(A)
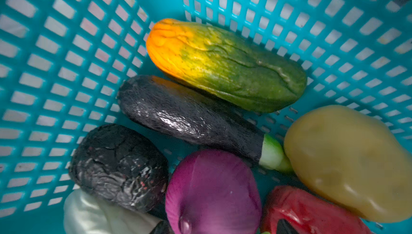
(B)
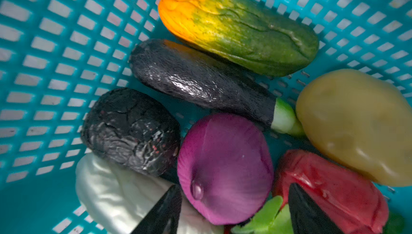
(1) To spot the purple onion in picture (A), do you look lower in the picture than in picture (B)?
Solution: Yes
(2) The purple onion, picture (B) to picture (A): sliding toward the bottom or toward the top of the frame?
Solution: Toward the bottom
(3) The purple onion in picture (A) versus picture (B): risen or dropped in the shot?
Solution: Dropped
